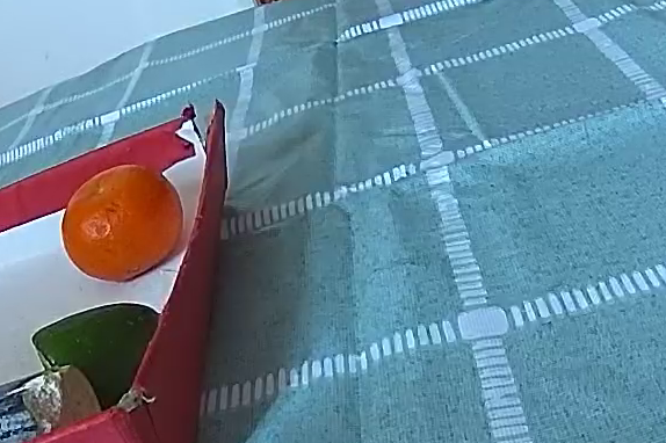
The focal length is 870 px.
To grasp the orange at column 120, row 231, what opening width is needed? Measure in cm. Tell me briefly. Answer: The real width of the orange at column 120, row 231 is roughly 4.7 centimetres.
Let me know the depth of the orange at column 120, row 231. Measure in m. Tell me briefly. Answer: From the viewpoint of this photo, the orange at column 120, row 231 is 0.306 metres away.
